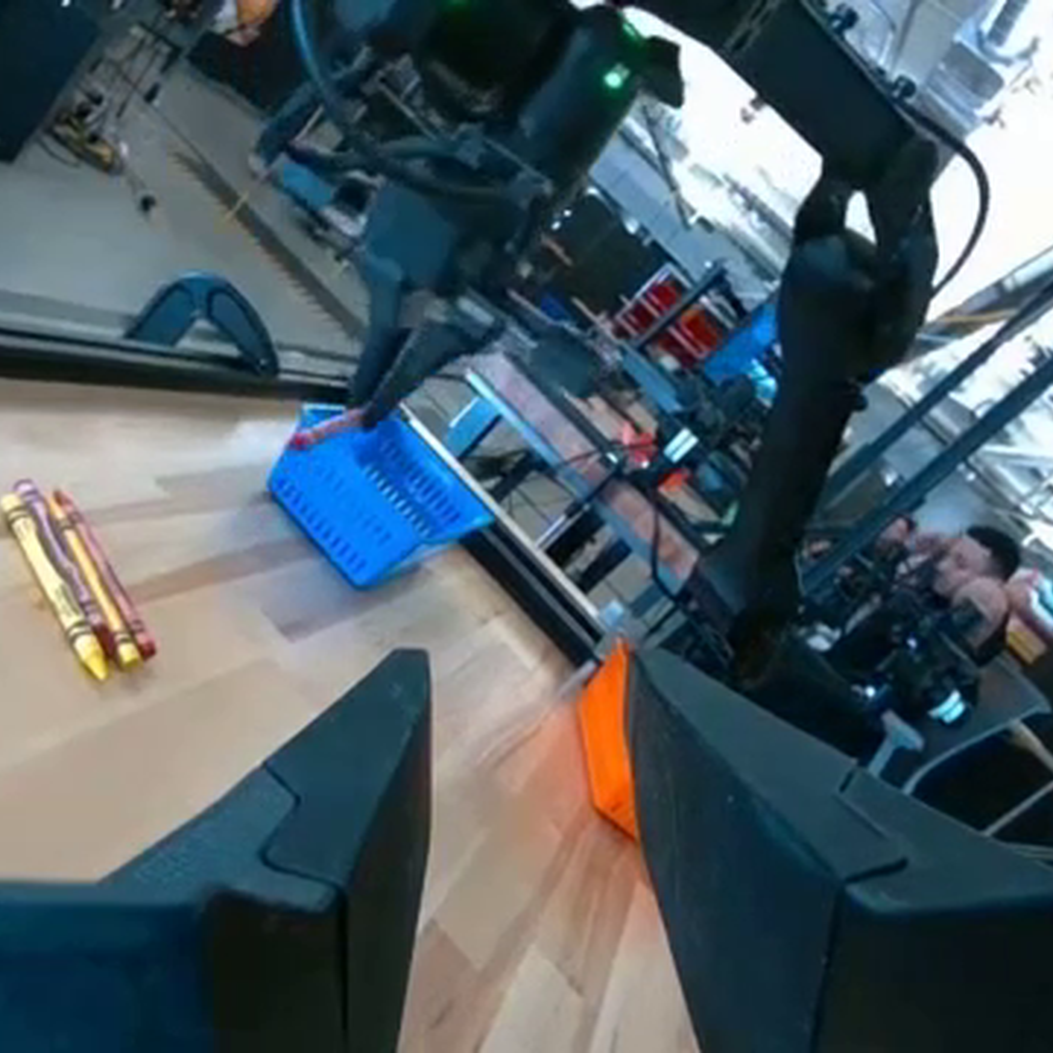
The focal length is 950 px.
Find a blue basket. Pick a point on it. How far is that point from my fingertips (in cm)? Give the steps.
Where the fingertips would meet: pixel (541, 700), depth ≈ 11.0 cm
Blue basket: pixel (378, 501), depth ≈ 54.8 cm
Forward = object depth - fingertip depth = 54.8 - 11.0 = 43.8 cm
Right of the fingertips ≈ -5.3 cm
Down from the fingertips ≈ -3.8 cm
Distance = sqrt(forward^2 + right^2 + down^2) = sqrt(43.8^2 + (-5.3)^2 + (-3.8)^2) = 44.3 cm
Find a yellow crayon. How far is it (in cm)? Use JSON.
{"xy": [16, 513], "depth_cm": 38.2}
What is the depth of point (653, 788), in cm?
9.3
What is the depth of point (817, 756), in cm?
7.6
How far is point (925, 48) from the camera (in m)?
3.881
